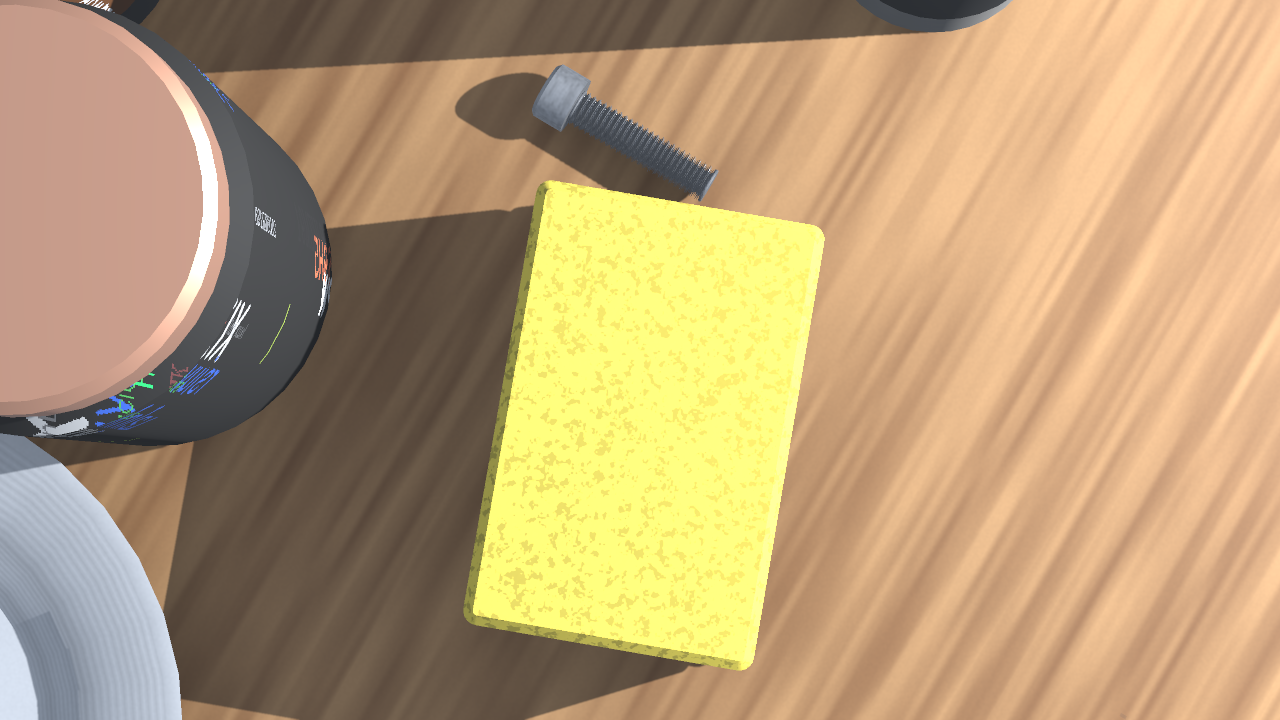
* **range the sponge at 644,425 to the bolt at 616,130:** 7 cm
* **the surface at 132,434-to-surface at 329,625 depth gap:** 7 cm
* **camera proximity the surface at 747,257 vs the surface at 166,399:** the surface at 166,399
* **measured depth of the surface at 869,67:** 52 cm
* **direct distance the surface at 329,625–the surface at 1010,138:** 18 cm
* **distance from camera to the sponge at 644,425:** 48 cm
